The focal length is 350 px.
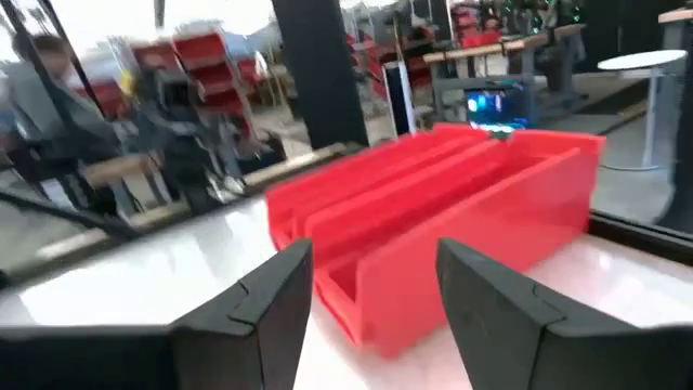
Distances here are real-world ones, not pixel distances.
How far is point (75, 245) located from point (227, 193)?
12.13 inches

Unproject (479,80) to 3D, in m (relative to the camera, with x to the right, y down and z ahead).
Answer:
(1.342, -1.125, 3.510)

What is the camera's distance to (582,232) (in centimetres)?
37.5

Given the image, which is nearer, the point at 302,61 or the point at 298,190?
the point at 298,190

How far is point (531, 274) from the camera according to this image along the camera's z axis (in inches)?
13.29

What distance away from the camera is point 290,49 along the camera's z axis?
2584 millimetres

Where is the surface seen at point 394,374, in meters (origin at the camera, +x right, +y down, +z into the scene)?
(0.037, 0.136, 0.262)

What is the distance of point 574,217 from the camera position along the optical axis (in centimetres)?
36.0

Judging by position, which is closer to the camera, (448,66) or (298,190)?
(298,190)

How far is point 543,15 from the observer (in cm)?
303.5

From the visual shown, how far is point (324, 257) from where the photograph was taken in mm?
333

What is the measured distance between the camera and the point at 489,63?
346.3cm

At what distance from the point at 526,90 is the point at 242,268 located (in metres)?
3.55

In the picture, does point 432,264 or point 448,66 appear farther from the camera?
point 448,66

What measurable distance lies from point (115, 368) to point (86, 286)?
23.64 inches

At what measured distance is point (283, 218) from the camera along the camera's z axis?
1.455ft

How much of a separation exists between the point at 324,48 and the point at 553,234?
2.56 metres

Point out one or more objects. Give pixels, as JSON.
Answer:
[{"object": "red tray", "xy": [434, 234]}]
